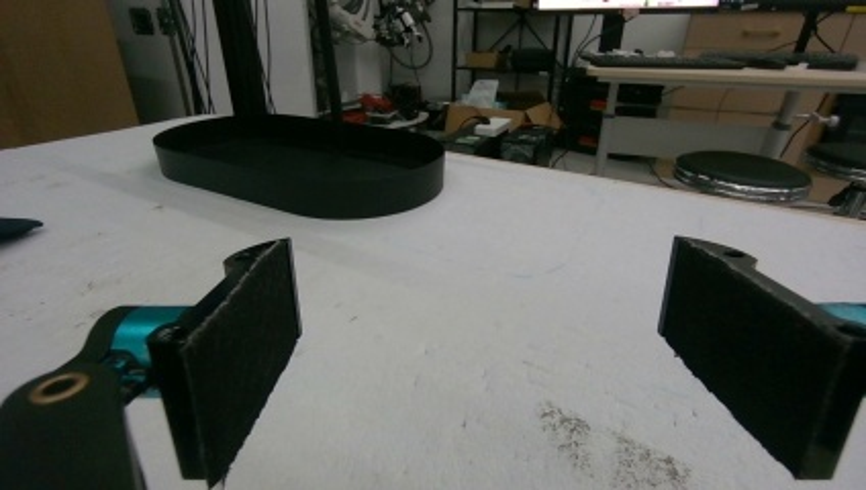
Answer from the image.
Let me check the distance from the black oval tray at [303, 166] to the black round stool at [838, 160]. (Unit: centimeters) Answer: 140.6
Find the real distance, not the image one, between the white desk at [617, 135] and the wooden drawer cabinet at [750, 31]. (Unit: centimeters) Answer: 86.2
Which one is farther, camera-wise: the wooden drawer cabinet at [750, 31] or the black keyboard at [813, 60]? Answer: wooden drawer cabinet
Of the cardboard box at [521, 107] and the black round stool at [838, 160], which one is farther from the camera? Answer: cardboard box
